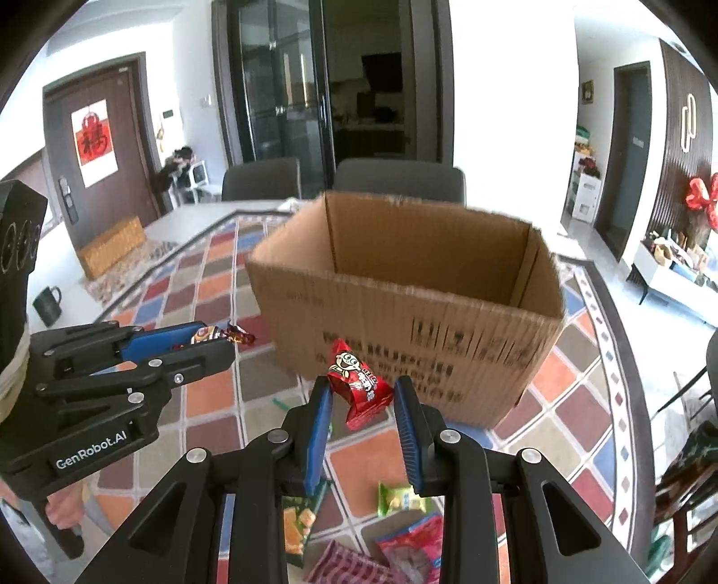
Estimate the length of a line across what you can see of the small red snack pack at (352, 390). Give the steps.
Physical size ≈ 2.8 cm
Endpoints: (329, 367), (377, 414)
Apparent size = √((377 − 329)² + (414 − 367)²) = 67 px
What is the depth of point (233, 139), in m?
1.54
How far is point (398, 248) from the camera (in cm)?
29.9
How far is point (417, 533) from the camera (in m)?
0.16
